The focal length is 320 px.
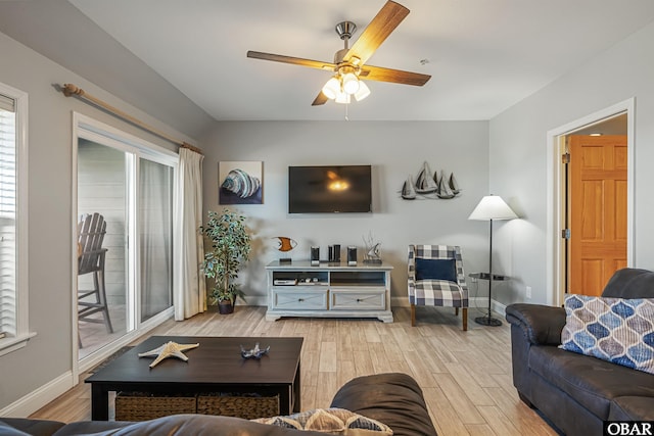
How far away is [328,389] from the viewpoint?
2.28 m

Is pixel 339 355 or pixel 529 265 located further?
pixel 529 265

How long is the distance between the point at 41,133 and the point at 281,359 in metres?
2.11

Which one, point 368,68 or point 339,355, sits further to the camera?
point 339,355

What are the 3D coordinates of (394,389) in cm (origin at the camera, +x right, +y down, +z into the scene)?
(21, 52, 98)

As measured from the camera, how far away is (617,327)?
1711 mm

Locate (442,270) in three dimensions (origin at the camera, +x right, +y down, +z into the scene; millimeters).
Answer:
(1450, 651, 4059)

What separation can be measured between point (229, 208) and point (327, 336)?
7.43 ft

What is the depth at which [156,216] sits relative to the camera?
3.79 meters

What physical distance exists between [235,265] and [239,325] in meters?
0.82

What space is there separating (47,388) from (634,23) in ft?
15.2

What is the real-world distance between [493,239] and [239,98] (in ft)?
12.2

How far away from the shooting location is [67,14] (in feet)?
6.56

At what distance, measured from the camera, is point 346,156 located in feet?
14.9

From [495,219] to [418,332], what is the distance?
1.54m

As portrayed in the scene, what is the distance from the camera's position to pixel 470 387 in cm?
232

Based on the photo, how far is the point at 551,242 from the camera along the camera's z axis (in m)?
3.21

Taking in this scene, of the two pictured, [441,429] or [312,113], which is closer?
[441,429]

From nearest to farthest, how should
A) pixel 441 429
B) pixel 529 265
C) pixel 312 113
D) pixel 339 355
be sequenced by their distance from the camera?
1. pixel 441 429
2. pixel 339 355
3. pixel 529 265
4. pixel 312 113

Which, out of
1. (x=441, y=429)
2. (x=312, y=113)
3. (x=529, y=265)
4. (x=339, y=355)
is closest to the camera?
(x=441, y=429)

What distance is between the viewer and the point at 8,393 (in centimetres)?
188

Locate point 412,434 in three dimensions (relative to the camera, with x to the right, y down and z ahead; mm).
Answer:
(192, 487, 730)

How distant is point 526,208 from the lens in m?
3.64
